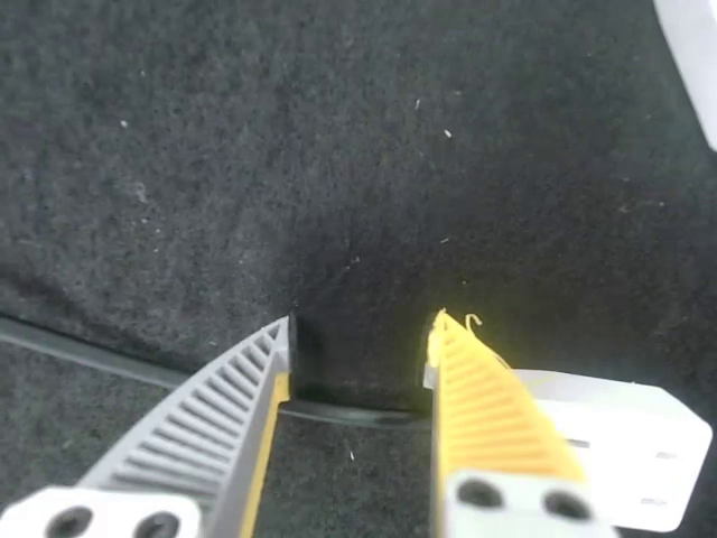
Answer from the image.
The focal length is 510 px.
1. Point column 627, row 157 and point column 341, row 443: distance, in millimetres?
approx 95 millimetres
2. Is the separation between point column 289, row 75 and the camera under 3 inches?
No.
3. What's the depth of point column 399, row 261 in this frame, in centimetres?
Depth: 11.7 centimetres.
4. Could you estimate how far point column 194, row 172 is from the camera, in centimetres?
About 10.9 centimetres from the camera.
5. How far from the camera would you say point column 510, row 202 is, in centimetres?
The camera is 11.5 centimetres from point column 510, row 202.
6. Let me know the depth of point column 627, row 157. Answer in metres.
Maybe 0.113 metres.
